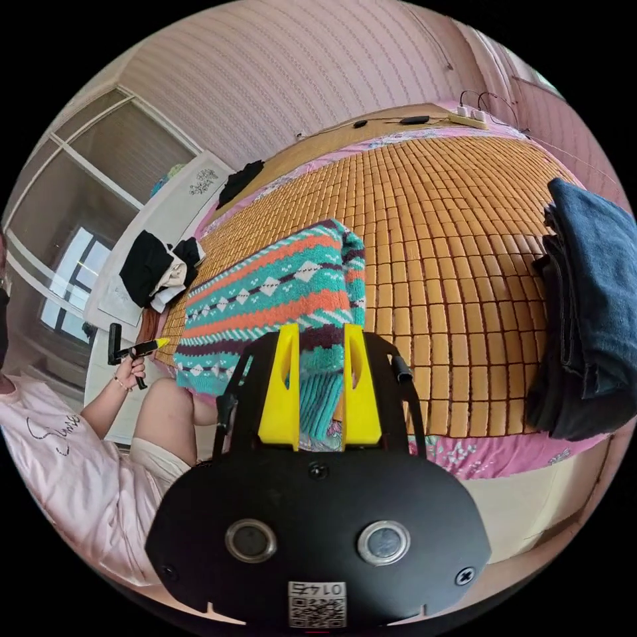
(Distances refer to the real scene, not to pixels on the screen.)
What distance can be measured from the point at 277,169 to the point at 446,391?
4.109ft

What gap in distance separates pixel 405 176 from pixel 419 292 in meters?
0.321

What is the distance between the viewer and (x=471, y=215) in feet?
0.689

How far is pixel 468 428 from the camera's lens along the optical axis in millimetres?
135

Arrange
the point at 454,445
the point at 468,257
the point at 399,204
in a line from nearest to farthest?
the point at 454,445, the point at 468,257, the point at 399,204

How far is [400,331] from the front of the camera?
0.699 feet

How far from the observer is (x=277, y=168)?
86.8 cm

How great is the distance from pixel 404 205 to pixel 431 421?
0.352 meters

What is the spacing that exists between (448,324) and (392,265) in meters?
0.118

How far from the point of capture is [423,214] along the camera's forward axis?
0.847 feet

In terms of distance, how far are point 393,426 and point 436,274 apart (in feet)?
0.737

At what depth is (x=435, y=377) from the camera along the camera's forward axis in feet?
0.570

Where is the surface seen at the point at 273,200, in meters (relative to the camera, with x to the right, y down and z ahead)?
(-0.187, -0.483, 0.616)

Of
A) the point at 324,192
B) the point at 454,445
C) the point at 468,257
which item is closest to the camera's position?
the point at 454,445

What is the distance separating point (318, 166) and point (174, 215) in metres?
1.205

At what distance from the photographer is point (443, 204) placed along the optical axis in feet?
0.801

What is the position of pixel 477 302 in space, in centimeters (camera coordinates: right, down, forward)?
(18.9, -2.6, 17.5)

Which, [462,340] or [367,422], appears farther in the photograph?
[462,340]

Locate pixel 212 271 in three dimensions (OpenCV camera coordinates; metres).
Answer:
(-0.409, -0.202, 0.610)

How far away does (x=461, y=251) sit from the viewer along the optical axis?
20.5 cm

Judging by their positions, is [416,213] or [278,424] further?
[416,213]

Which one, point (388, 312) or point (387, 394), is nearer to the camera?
point (387, 394)

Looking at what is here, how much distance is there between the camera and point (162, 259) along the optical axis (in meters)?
0.535
